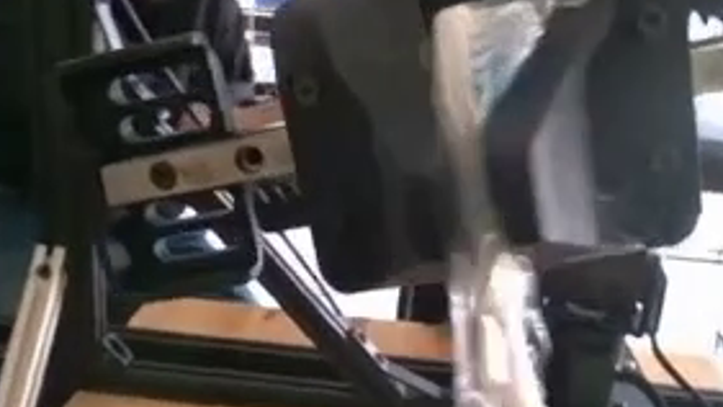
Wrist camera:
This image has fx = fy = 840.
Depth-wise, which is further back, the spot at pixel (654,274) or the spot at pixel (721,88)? The spot at pixel (654,274)
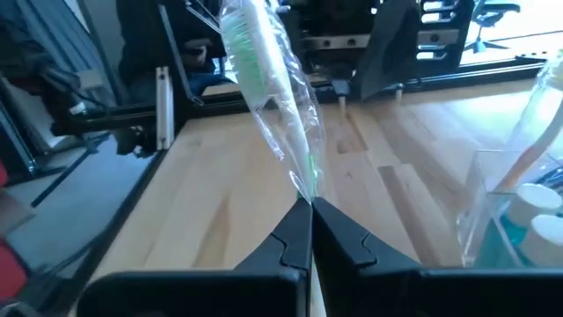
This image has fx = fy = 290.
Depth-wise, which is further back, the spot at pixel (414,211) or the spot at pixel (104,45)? The spot at pixel (104,45)
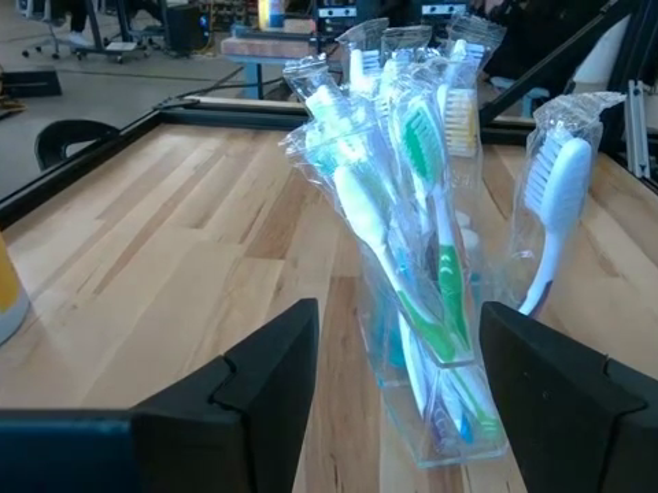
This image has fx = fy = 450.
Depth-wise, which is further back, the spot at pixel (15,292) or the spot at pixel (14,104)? The spot at pixel (14,104)
